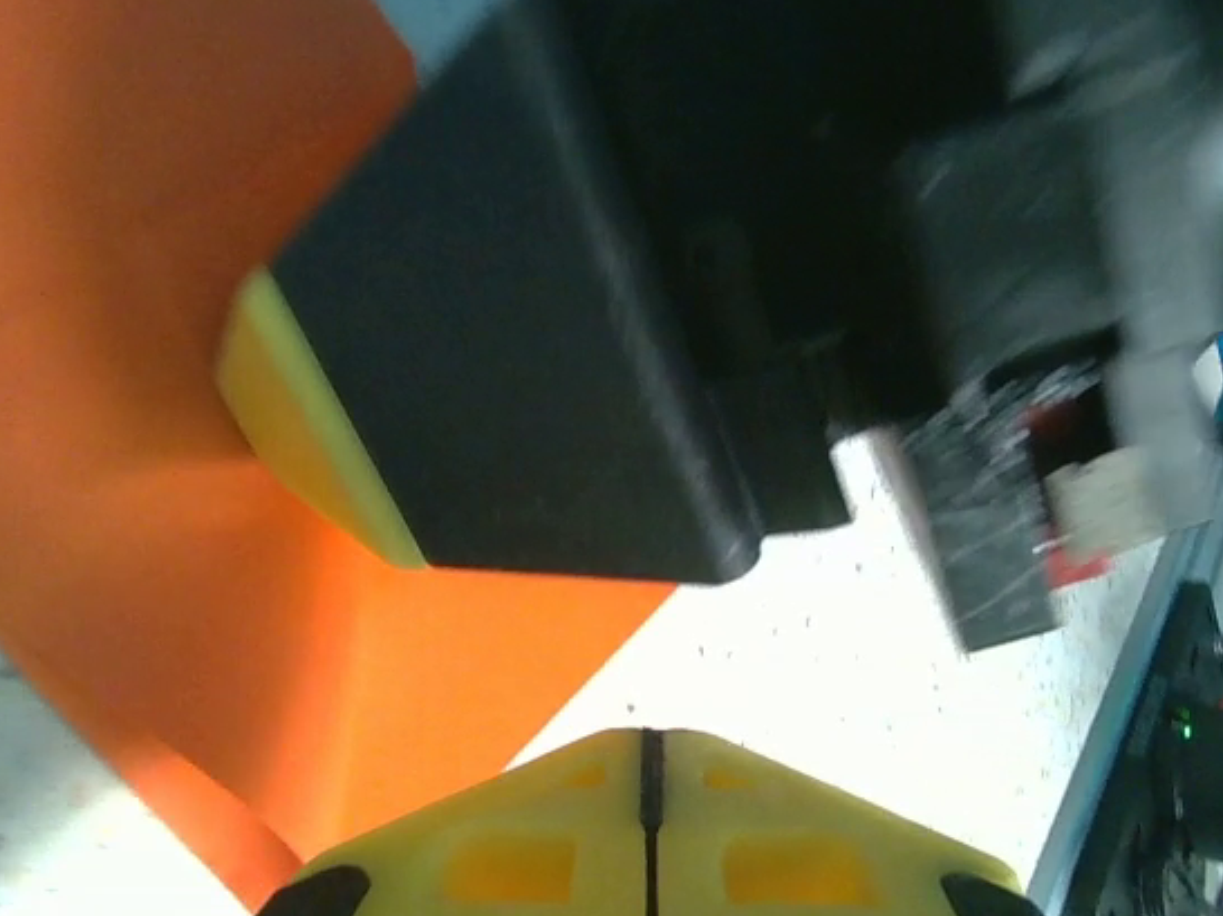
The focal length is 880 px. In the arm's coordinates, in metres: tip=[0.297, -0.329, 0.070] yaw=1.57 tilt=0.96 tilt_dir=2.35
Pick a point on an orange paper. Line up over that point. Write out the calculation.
Orange paper: at (126, 368)
Where the gripper would land: (392, 714)
Error right in the picture ≈ -0.041 m
Error up in the picture ≈ 0.047 m
Picture right, in the arm's axes = (cos(yaw), sin(yaw)) = (cos(1.57), sin(1.57)) = (0.001, 1.000)
Picture up, in the arm's axes = (-sin(yaw), cos(yaw)) = (-1.000, 0.001)
Move = error right · picture right + error up · picture up = -0.041 · (0.001, 1.000) + 0.047 · (-1.000, 0.001) = (-0.047, -0.041) m
New position = tip + move = (0.297, -0.329) + (-0.047, -0.041) = (0.250, -0.370) m
Distance to move = √((-0.047)² + (-0.041)²) = 0.062 m
Lined up to begin with (within 0.02 m)? 0.062 ≥ 0.02, so no
